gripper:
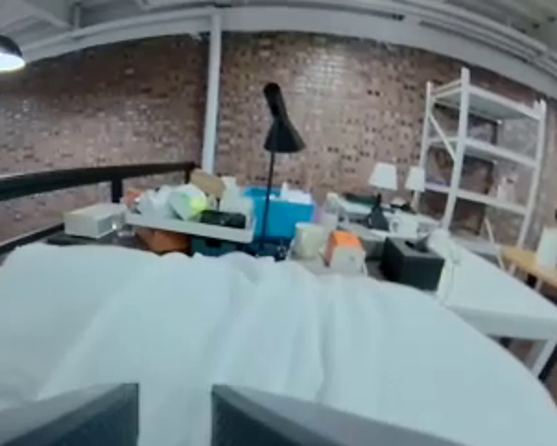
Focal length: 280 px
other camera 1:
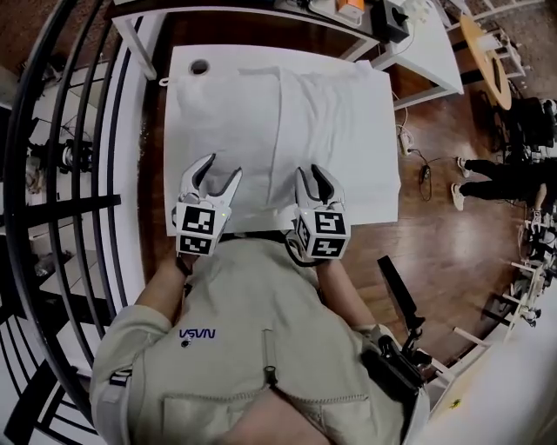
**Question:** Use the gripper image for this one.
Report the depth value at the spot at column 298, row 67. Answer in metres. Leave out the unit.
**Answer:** 2.70

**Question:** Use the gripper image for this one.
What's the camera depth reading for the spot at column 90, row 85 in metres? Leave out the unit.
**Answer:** 2.62

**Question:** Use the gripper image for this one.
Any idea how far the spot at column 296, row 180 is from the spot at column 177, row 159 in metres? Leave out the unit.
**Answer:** 1.26

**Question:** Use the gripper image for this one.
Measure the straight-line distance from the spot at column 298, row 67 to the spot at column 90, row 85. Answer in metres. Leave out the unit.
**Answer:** 2.32

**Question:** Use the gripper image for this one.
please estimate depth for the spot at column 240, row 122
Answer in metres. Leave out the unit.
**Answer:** 2.79

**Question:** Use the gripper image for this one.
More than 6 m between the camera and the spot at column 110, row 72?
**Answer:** nope

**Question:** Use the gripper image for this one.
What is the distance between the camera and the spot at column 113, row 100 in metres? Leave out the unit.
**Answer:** 2.67

